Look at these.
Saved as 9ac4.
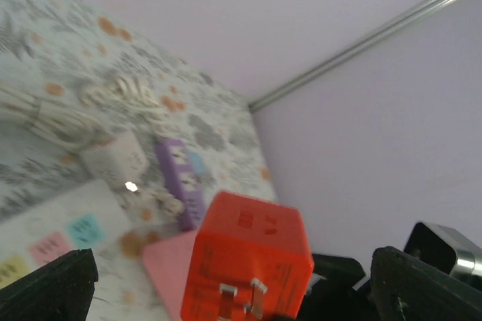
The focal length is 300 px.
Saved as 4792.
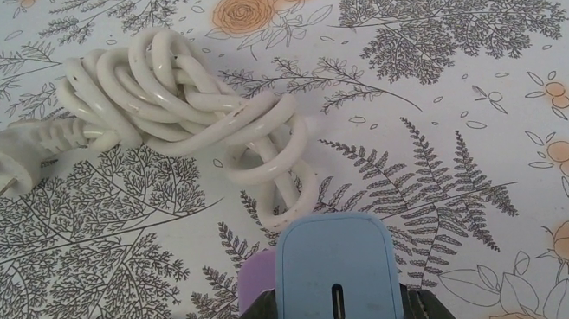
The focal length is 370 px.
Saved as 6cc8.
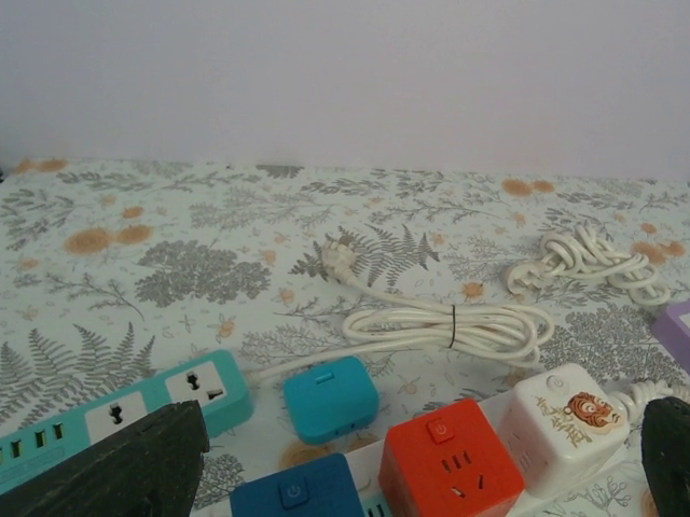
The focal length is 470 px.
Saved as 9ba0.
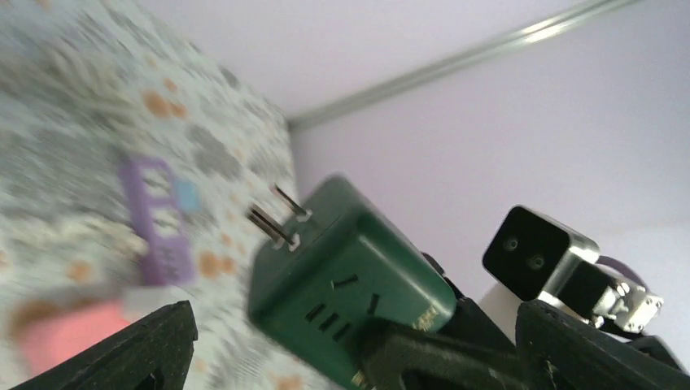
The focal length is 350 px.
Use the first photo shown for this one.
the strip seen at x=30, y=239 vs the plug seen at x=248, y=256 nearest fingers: plug
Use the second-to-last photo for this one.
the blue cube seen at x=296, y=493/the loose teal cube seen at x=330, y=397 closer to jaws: blue cube
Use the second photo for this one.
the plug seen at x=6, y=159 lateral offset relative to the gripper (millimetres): left: 161
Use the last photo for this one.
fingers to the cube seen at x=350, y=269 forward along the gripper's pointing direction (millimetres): 20
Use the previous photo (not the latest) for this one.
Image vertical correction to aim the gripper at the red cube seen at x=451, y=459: down
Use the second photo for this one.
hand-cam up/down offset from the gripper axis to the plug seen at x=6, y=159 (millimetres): up: 7
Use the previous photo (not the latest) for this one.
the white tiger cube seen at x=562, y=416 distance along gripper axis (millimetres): 141
